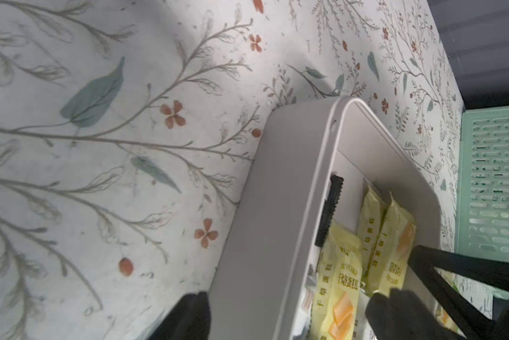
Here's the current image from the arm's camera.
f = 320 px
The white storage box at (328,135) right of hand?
yes
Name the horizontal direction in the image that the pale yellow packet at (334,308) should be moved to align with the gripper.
left
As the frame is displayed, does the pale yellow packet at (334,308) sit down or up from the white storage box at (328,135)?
down
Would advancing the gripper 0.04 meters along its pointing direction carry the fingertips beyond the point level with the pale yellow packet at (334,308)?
no
